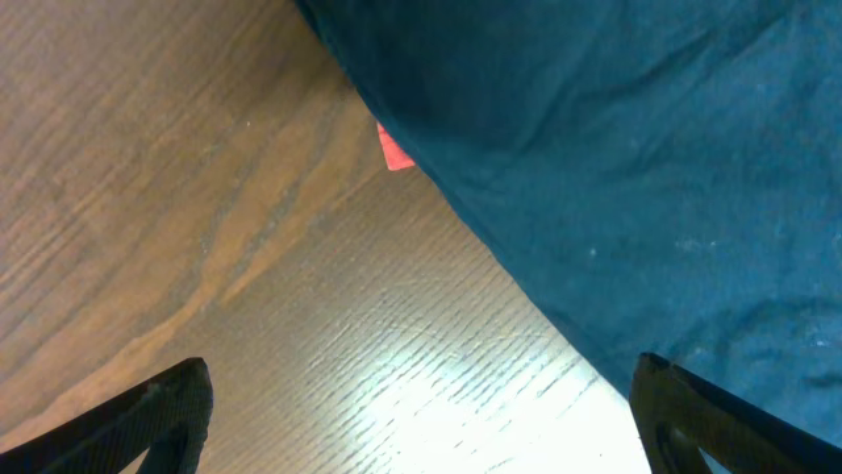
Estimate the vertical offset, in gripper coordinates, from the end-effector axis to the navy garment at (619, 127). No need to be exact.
You'd move 3 centimeters up.
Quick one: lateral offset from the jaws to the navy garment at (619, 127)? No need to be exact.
9 centimeters to the right.
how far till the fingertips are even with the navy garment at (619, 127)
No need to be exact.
Close to 13 centimeters.
